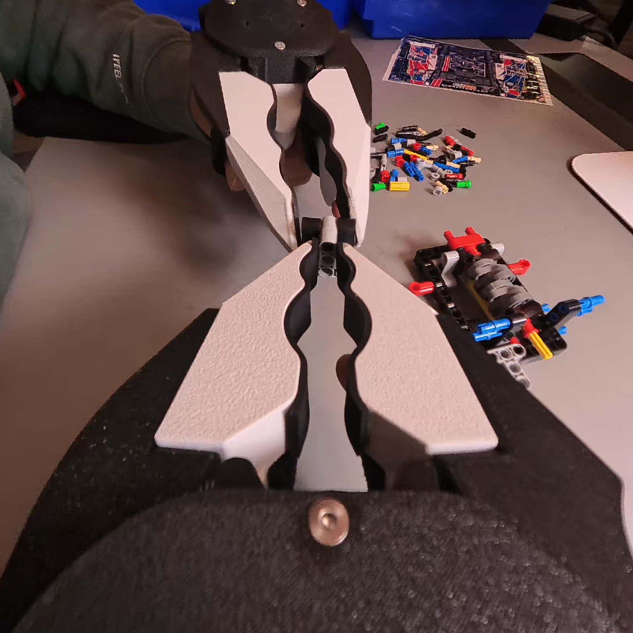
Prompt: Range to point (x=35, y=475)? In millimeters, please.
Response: 169 mm

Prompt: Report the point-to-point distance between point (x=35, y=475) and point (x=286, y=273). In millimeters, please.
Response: 152 mm

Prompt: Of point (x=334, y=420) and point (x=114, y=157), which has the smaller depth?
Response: point (x=334, y=420)

